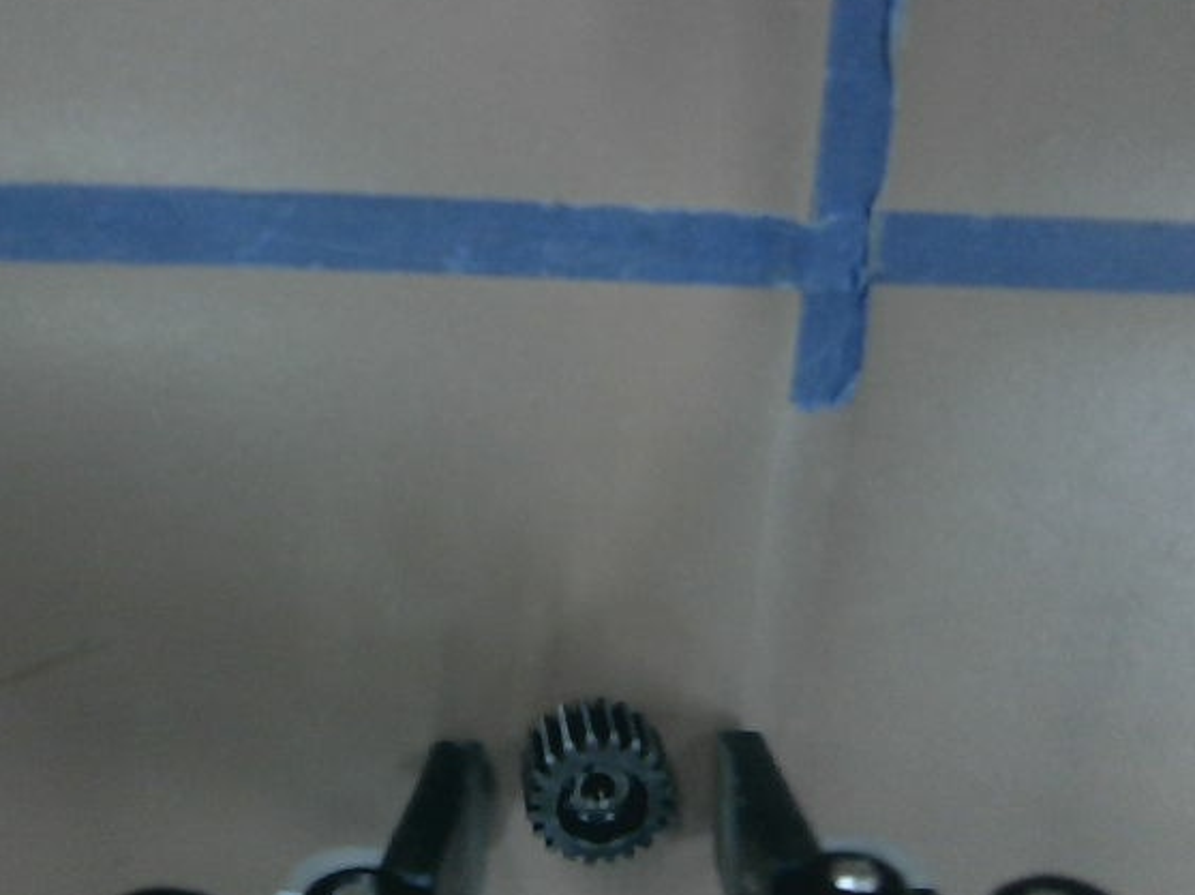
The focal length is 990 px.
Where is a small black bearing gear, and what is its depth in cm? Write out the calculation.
Position in the image: (594, 767)
Edge pixels: (588, 703), (607, 858)
Span in pixels = √((607 - 588)² + (858 - 703)²) = 156 px
Real span ≈ 2.2 cm
Distance = focal length × real span / span in pixels = 990 × 2.2 / 156 = 14.0 cm
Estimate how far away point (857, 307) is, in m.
0.14
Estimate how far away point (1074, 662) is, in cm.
15.5
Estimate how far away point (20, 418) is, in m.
0.13
